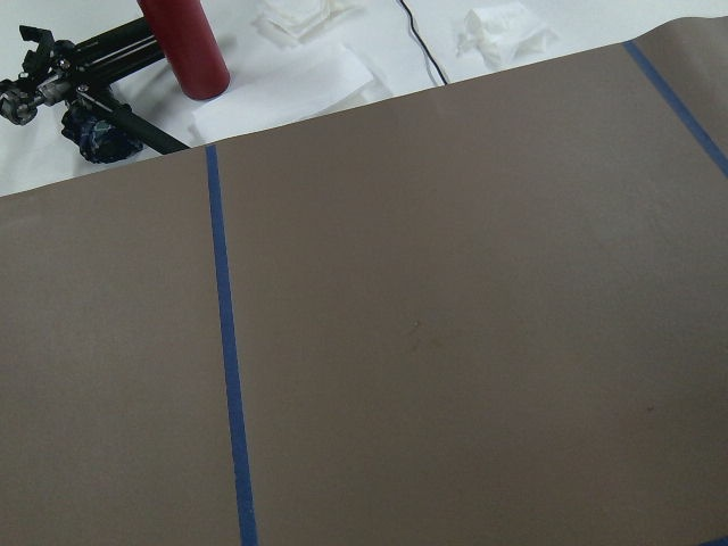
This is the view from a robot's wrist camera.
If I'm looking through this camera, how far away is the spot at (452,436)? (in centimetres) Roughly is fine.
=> 34 centimetres
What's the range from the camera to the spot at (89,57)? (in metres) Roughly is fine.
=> 0.61 metres
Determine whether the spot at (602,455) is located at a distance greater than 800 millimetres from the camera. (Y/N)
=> N
